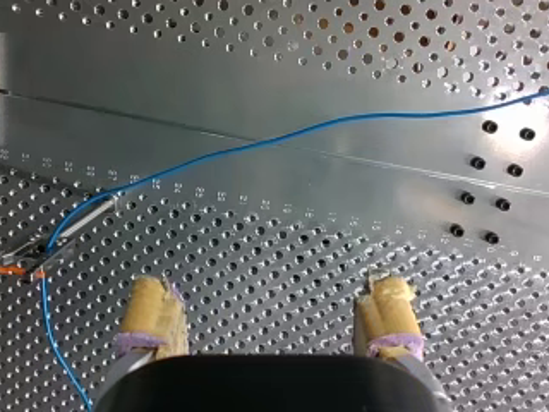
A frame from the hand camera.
Depth to the clipped post at x=71, y=229, please.
[A] 2.2 inches
[B] 8.0 inches
[C] 15.3 inches
[D] 4.2 inches
Answer:
C
Is the surface at x=223, y=105 at less than 10 inches from the camera?
[A] Yes
[B] No
Answer:
B
Depth reading at the surface at x=419, y=321?
[A] 18.8 inches
[B] 26.3 inches
Answer:
A
Depth estimate for the surface at x=306, y=67, please.
[A] 16.6 inches
[B] 25.2 inches
Answer:
A
